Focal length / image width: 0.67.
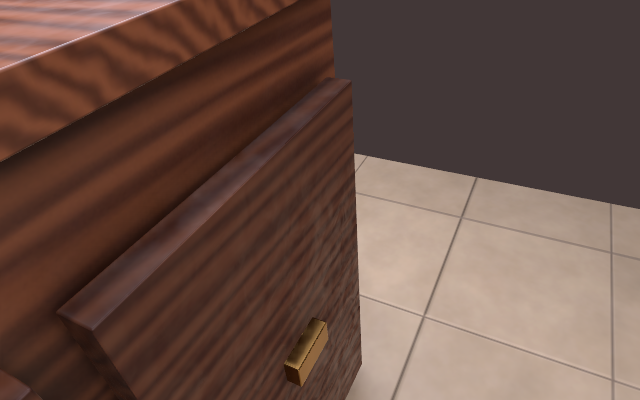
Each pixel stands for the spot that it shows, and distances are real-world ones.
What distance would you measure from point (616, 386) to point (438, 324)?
38.4cm

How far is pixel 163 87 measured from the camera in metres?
0.335

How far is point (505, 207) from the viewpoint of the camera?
1.414 meters

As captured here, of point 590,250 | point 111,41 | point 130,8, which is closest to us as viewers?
point 111,41

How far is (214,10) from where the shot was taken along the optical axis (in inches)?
12.73

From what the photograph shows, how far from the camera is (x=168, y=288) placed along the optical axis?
32.0cm

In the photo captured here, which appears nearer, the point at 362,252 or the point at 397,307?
the point at 397,307

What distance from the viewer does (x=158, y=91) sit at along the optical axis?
1.087ft

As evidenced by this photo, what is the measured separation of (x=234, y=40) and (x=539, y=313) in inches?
40.56

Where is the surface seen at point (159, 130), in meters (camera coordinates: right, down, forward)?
(-0.127, -0.055, 0.341)

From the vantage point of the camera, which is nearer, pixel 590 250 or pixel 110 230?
pixel 110 230

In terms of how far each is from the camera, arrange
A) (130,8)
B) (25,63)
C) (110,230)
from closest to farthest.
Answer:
(25,63) → (130,8) → (110,230)

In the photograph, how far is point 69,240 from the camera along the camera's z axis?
29.2cm

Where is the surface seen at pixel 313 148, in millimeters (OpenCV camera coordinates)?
(-7, -58, 484)

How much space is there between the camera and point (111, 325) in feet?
0.916

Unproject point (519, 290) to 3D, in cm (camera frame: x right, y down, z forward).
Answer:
(53.1, 24.1, 114.7)

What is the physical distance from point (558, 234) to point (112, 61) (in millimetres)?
1351

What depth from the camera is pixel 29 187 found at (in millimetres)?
260

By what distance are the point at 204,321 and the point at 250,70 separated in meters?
0.242

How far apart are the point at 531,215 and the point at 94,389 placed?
4.404ft

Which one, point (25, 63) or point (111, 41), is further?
point (111, 41)

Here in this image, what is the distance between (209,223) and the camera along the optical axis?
347 millimetres

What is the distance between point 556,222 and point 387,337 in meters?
0.685
